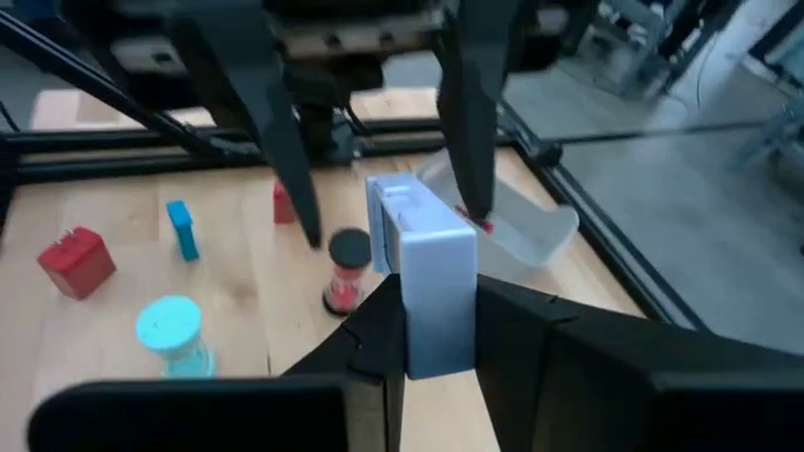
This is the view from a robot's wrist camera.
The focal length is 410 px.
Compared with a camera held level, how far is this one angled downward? 47°.
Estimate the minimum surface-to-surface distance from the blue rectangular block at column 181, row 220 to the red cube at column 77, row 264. 0.061 meters.
